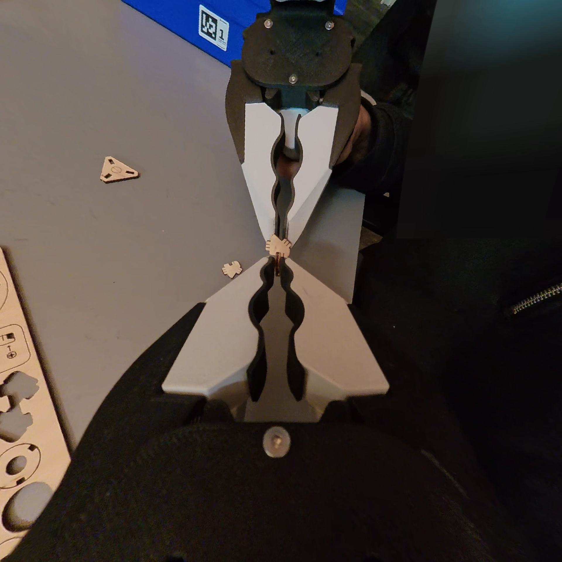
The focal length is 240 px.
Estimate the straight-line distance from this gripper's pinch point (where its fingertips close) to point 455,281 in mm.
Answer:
174

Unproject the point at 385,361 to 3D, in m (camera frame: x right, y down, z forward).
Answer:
(0.032, 0.025, 0.072)

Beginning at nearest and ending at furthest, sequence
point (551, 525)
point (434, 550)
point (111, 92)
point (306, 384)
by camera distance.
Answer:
1. point (434, 550)
2. point (306, 384)
3. point (551, 525)
4. point (111, 92)

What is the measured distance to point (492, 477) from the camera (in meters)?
0.147

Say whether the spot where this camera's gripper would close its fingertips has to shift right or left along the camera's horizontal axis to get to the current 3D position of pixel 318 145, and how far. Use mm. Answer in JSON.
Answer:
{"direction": "right", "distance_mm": 25}

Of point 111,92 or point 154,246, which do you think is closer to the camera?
point 154,246

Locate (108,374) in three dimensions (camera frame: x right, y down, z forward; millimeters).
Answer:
(-108, 59, 147)

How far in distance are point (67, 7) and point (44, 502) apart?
1.560 ft

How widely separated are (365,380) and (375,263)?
238 millimetres

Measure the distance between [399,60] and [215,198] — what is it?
5.459 feet

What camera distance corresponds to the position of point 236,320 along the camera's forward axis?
87 mm

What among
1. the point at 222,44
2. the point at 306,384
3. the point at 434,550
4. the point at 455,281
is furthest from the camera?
the point at 222,44

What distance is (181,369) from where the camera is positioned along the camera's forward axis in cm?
6.9

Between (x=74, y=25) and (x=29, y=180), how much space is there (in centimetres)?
23.4

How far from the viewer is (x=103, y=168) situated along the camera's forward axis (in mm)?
203

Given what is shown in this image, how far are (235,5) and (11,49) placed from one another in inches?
9.41

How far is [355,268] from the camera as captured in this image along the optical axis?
266 millimetres

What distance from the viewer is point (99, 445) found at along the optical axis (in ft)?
0.173

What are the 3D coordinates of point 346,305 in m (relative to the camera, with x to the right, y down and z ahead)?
(0.026, 0.010, 0.095)

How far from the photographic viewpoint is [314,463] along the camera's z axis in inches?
1.85

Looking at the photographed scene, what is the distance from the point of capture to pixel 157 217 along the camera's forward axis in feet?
0.672

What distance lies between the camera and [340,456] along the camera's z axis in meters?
0.048

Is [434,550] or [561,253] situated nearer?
[434,550]

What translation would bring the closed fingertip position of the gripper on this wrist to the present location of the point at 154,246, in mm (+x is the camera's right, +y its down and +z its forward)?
(-104, -14, 41)

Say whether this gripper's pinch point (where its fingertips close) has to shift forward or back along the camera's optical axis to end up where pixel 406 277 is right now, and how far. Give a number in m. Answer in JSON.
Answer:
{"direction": "forward", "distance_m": 0.097}

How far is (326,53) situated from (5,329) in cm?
26.0

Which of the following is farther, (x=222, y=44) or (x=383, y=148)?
(x=222, y=44)
